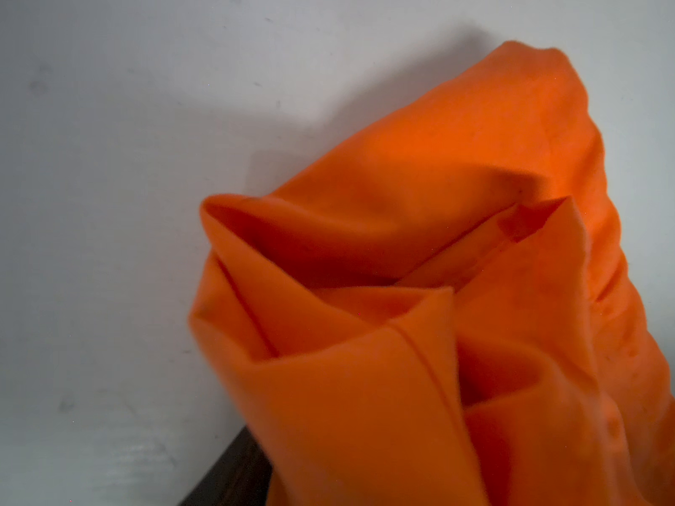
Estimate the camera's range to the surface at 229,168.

9.0 centimetres

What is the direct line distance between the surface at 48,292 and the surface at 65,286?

0.4 centimetres

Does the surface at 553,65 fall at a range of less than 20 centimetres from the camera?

yep

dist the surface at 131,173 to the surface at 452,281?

10.3 centimetres

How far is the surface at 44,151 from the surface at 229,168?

4.4 centimetres

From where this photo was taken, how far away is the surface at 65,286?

8.3 centimetres

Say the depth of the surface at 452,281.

9.5 centimetres

